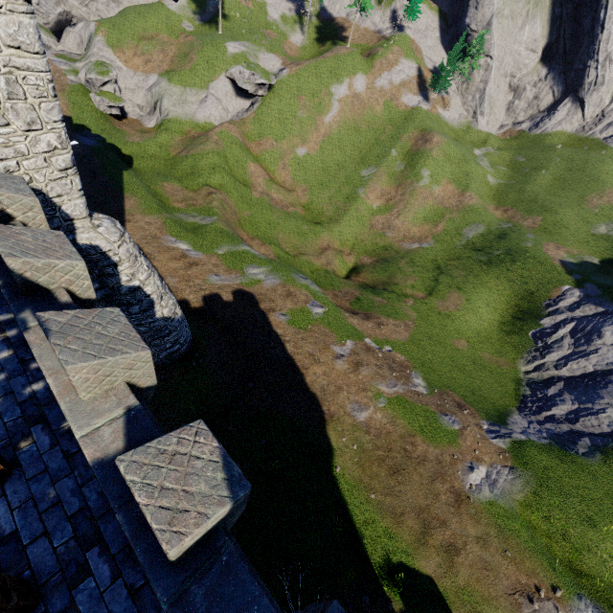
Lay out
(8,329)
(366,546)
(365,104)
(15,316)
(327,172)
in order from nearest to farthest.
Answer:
1. (15,316)
2. (8,329)
3. (366,546)
4. (327,172)
5. (365,104)

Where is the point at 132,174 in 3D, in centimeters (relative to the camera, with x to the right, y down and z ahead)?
(-1994, -1511, 3516)

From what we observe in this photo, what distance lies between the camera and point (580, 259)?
1583 inches

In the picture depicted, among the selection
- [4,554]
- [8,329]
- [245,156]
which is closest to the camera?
[4,554]

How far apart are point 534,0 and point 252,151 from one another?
5991cm

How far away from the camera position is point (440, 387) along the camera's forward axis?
26.2 m

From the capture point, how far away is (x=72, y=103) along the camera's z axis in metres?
39.5

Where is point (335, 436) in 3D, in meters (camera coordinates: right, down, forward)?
(1.79, 7.97, 18.83)

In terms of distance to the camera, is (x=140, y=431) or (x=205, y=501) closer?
(x=205, y=501)

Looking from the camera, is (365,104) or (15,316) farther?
(365,104)

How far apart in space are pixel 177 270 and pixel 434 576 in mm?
26009

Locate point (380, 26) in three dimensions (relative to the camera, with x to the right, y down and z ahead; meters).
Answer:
(14.58, -55.02, 60.19)

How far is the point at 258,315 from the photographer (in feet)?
80.9

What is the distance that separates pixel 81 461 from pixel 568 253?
53504 millimetres

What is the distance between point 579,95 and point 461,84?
2062 cm

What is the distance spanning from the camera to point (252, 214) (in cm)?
3994

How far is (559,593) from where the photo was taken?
14.6 m

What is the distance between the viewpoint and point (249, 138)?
48.0 metres

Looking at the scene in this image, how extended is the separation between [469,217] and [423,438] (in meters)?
38.7

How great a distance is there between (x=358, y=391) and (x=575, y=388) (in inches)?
861

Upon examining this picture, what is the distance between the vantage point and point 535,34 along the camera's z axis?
57.4 meters

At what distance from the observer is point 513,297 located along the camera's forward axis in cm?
3756

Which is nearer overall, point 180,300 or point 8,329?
point 8,329
